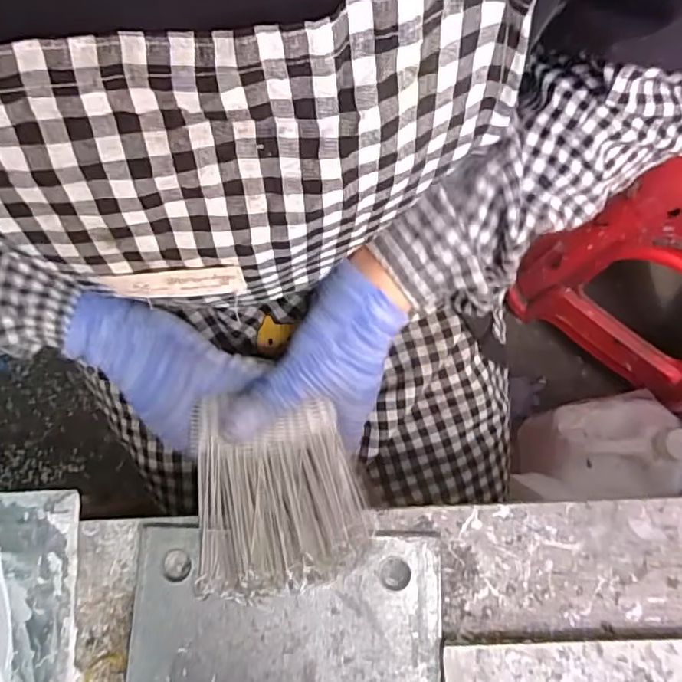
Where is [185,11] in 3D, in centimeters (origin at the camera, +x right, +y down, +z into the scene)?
(-4.8, -10.2, 17.3)

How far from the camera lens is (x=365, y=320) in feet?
1.073

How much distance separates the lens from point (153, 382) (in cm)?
33.9

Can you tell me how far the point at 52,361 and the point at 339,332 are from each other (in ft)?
3.280

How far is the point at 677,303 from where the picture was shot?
1.139 meters

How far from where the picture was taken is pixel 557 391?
1.092 metres

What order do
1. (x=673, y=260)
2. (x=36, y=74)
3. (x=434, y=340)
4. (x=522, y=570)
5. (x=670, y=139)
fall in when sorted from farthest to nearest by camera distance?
1. (x=673, y=260)
2. (x=434, y=340)
3. (x=522, y=570)
4. (x=670, y=139)
5. (x=36, y=74)

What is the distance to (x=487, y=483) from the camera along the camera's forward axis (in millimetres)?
508

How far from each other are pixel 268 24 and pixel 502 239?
0.652ft

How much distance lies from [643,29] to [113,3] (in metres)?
0.215

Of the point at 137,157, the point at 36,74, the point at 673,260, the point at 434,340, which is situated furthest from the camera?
the point at 673,260

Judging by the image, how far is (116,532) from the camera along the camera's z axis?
372 mm

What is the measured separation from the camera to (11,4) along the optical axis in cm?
16.3

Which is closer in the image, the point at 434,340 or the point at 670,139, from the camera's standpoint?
the point at 670,139

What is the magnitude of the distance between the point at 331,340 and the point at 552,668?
236 millimetres

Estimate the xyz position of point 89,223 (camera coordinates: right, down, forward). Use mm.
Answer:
(-98, -46, 217)

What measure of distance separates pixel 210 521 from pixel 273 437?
0.060 meters

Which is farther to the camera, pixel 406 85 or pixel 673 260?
pixel 673 260

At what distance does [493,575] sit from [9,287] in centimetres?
34.0

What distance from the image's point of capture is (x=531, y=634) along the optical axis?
0.348 meters

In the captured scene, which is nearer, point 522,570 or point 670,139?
point 670,139

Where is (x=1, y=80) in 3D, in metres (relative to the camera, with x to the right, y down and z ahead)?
(-0.104, -0.080, 0.172)

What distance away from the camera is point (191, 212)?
22.6 centimetres
